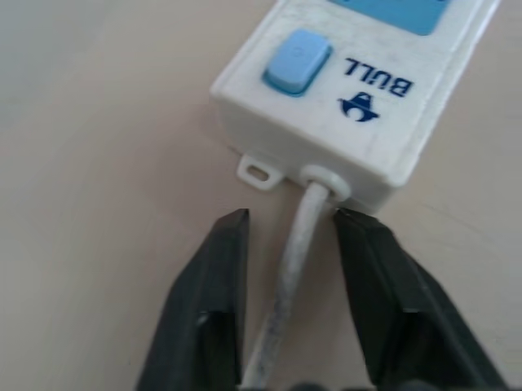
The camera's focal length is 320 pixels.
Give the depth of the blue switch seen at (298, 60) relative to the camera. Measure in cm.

It's about 9.7 cm away.

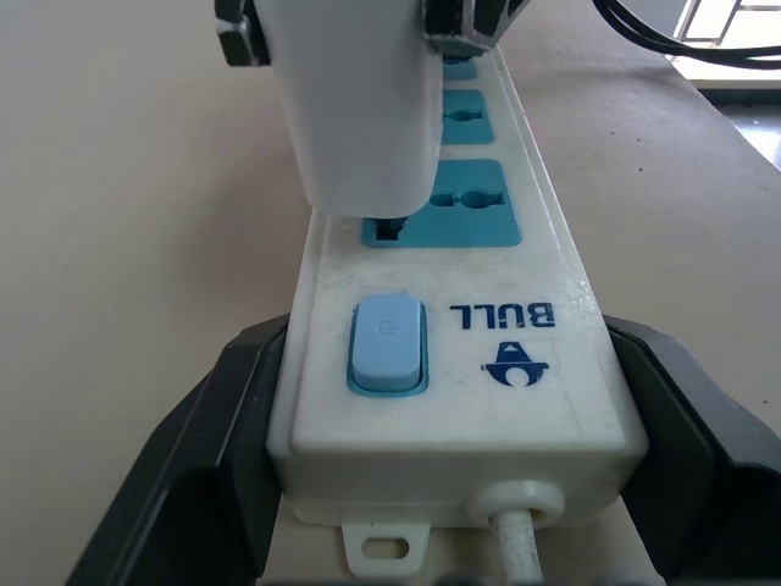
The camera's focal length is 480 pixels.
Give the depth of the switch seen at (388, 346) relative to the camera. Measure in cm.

It's about 8.1 cm away.

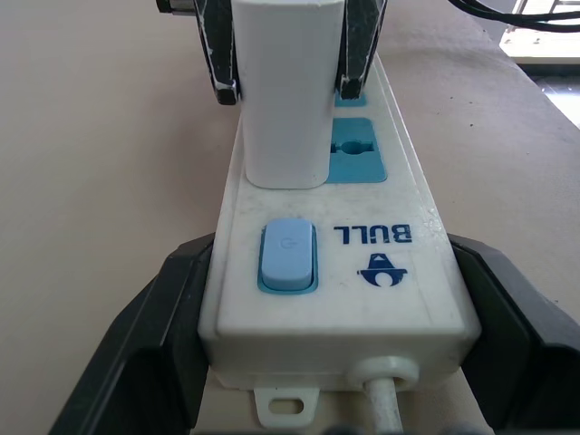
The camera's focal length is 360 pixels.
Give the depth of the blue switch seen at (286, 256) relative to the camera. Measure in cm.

It's about 8.1 cm away.

